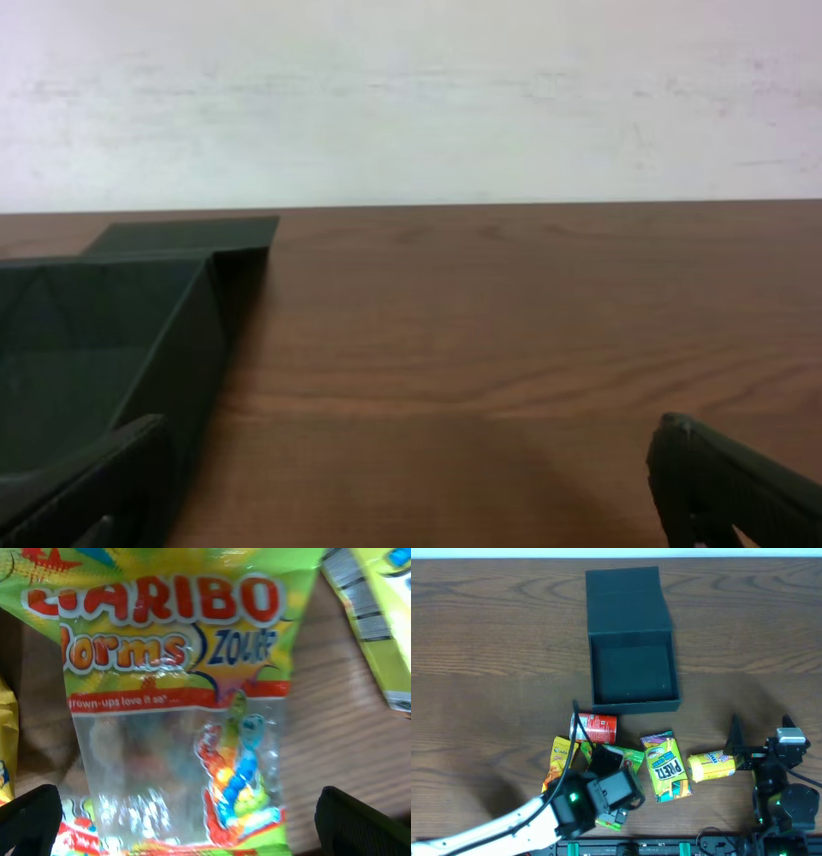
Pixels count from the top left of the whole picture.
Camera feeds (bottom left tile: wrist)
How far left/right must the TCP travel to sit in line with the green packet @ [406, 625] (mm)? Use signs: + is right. 97
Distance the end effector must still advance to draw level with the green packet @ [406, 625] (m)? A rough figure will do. 0.05
